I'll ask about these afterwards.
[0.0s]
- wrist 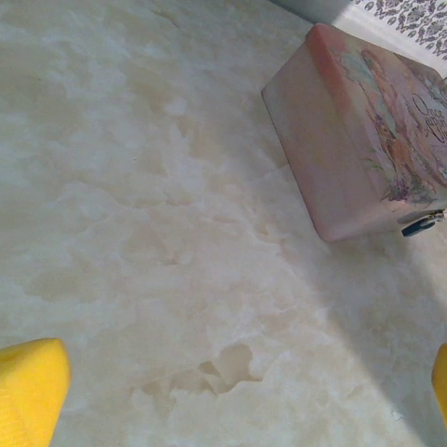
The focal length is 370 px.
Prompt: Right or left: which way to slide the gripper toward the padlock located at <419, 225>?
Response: right

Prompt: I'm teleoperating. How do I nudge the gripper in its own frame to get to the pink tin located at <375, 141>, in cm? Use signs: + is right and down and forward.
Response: [+9.6, -0.7, +21.5]

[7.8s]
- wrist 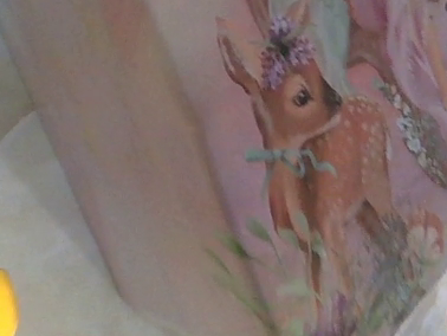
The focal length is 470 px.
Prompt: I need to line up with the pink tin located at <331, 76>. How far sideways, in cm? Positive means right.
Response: +2.3

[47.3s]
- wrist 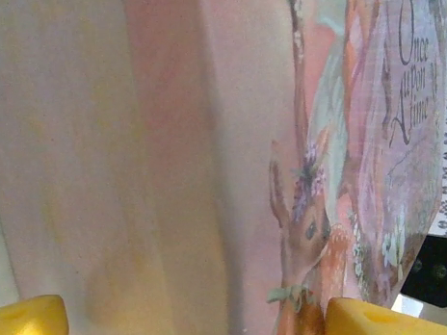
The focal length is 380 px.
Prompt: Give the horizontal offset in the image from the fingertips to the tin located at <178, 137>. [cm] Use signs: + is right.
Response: -0.3

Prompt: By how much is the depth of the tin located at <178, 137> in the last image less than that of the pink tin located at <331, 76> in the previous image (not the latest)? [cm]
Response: 4.2

